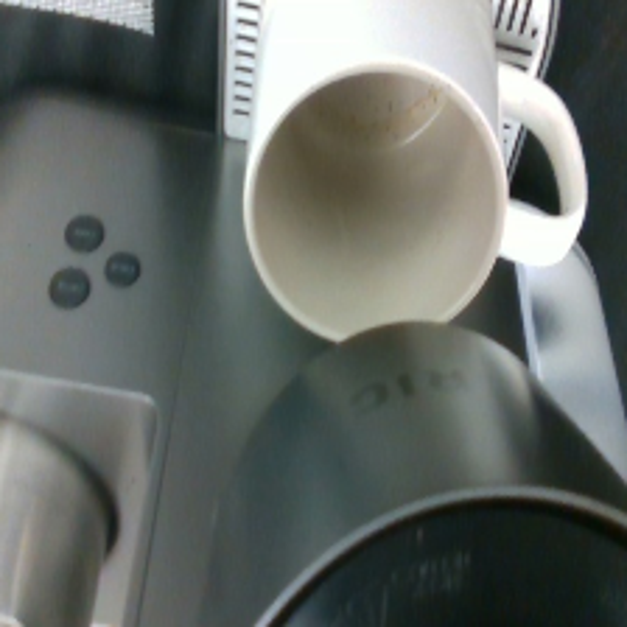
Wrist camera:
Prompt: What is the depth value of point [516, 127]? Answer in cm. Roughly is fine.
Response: Roughly 33 cm.

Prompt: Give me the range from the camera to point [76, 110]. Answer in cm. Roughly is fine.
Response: Roughly 34 cm.

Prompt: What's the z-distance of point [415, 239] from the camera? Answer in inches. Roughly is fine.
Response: 12 in or so.

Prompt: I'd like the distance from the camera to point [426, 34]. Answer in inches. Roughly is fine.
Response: 9 in from the camera.

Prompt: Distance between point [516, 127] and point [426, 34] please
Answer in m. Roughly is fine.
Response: Roughly 0.12 m.

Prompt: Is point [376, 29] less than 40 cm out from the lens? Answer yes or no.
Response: Yes

